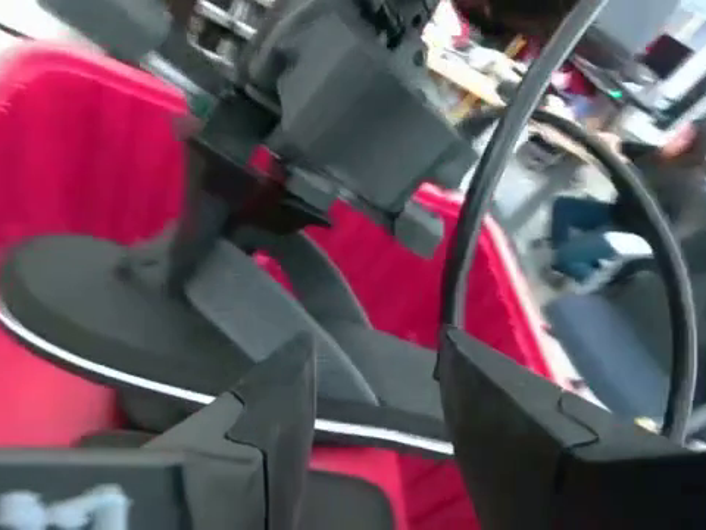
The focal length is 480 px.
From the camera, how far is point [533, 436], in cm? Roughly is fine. 7 cm
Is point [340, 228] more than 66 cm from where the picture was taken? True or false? false
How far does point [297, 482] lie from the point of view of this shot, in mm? 80 mm
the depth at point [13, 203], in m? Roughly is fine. 0.36 m
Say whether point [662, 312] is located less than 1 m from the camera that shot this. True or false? false
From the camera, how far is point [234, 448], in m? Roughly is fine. 0.06 m
